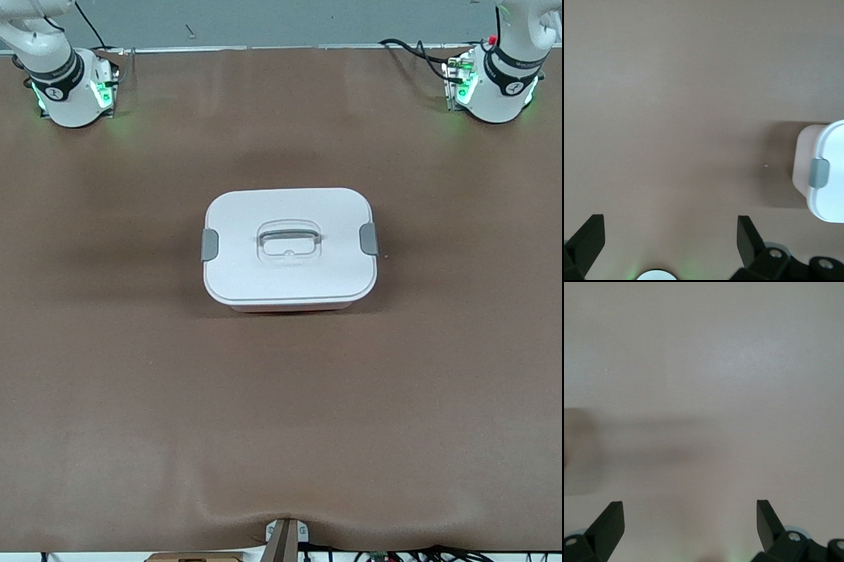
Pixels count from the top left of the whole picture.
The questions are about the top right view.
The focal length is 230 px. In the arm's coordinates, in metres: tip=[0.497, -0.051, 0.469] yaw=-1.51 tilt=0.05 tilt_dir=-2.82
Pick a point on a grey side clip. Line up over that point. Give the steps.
Grey side clip: at (819, 173)
Going straight down, the gripper lands at: (678, 141)
Gap right in the picture ≈ 0.303 m
Gap up in the picture ≈ -0.054 m
Picture right, in the arm's axes = (cos(yaw), sin(yaw)) = (cos(-1.51), sin(-1.51)) = (0.061, -0.998)
Picture up, in the arm's axes = (-sin(yaw), cos(yaw)) = (0.998, 0.061)
Move = gap right × picture right + gap up × picture up = 0.303 × (0.061, -0.998) + (-0.054) × (0.998, 0.061) = (-0.035, -0.306) m
Target = tip + move = (0.497, -0.051) + (-0.035, -0.306) = (0.462, -0.357) m
Distance to move = √((-0.035)² + (-0.306)²) = 0.308 m
Lined up already (within 0.02 m)? 0.308 ≥ 0.02, so no
